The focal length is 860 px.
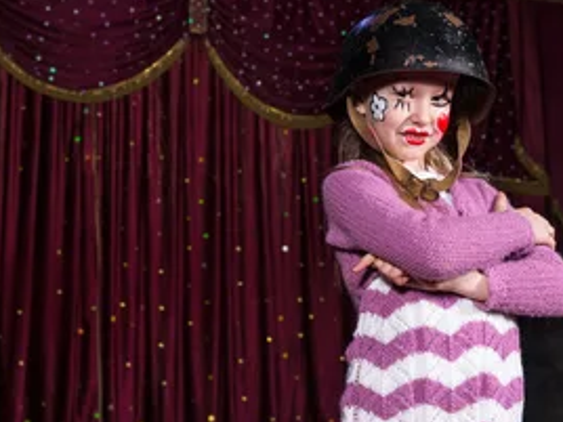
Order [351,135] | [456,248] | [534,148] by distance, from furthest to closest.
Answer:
[534,148] > [351,135] > [456,248]

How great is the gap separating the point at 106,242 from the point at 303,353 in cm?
117

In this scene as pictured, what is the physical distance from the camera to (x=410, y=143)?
125 centimetres

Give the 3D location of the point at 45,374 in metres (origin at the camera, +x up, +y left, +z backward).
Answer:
(-0.75, 1.09, -3.98)

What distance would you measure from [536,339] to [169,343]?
170 cm

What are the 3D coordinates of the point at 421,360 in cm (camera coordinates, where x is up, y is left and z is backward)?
(-19, -18, -114)

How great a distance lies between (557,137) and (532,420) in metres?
1.91

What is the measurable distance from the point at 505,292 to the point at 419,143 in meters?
0.25

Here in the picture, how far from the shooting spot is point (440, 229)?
1083 millimetres

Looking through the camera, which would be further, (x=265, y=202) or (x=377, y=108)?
(x=265, y=202)

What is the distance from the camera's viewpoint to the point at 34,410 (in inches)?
157

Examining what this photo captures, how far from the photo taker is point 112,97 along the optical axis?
4158 mm

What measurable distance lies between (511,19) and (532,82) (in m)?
0.37

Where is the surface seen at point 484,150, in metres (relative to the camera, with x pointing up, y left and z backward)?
(0.34, -1.10, -4.77)

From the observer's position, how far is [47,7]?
4.06 m

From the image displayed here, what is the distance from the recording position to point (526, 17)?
491 cm

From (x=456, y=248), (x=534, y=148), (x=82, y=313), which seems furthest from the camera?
(x=534, y=148)

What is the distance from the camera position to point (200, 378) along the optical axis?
423cm

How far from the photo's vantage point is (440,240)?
1075mm

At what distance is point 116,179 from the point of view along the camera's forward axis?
13.7ft

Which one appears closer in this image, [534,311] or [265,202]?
[534,311]

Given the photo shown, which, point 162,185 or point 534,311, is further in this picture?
point 162,185

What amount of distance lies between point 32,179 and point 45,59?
1.89ft
